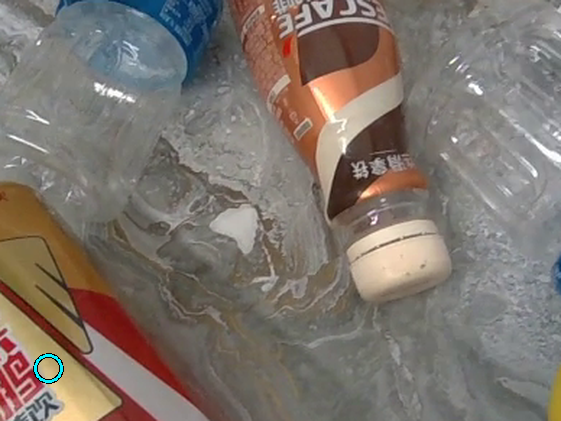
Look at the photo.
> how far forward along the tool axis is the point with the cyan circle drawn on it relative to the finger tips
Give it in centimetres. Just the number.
4.0
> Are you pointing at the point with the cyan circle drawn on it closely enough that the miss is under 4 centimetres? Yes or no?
No.
